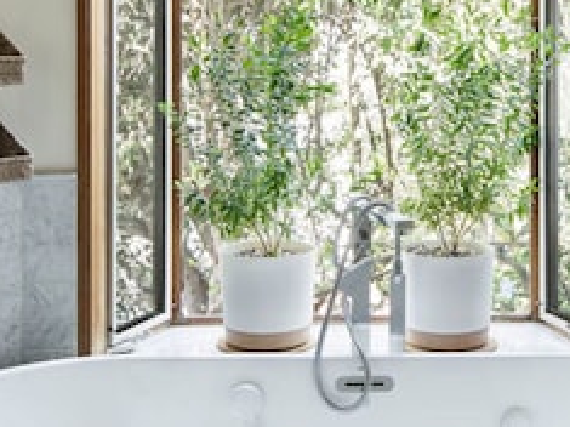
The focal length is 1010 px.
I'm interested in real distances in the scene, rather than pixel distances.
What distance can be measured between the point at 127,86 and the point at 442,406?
4.47ft

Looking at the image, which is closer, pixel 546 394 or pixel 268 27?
pixel 546 394

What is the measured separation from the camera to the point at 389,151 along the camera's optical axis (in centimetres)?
419

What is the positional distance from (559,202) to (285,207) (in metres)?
0.88

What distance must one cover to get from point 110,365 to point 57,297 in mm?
301

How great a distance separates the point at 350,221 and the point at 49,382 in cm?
87

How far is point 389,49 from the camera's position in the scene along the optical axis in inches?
148

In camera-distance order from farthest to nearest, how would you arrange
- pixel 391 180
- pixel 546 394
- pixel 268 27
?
pixel 391 180 → pixel 268 27 → pixel 546 394

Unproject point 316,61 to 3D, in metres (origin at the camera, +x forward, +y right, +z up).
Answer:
(4.15, 0.13, 0.62)

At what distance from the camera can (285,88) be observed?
2929 millimetres

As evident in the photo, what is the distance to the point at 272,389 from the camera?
8.55 feet

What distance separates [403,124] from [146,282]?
949 millimetres

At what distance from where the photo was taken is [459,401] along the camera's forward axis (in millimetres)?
2563

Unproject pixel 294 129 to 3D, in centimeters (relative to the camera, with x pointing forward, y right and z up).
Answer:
(296, 3, 25)

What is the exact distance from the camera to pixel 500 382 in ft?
8.34

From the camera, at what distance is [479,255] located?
2.87 meters

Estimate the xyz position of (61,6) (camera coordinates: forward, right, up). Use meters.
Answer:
(2.74, -0.59, 0.55)

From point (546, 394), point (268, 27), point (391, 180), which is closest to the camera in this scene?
point (546, 394)

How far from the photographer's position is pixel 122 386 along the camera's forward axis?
258 cm

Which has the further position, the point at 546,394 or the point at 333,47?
the point at 333,47

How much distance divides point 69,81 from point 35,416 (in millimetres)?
880

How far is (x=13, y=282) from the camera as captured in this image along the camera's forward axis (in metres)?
2.75

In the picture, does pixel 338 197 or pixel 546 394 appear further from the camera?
pixel 338 197
